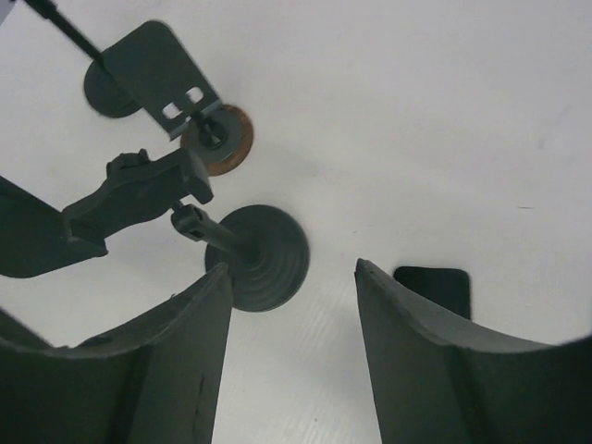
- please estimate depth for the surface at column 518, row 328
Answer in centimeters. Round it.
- 31 cm
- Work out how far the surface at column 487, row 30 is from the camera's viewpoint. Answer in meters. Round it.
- 0.40 m
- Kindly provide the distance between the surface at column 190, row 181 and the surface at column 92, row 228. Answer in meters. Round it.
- 0.07 m
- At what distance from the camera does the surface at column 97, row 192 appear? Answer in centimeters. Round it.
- 19 cm
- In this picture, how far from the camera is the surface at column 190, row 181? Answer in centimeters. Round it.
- 18 cm
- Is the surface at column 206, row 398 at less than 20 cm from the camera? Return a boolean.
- true
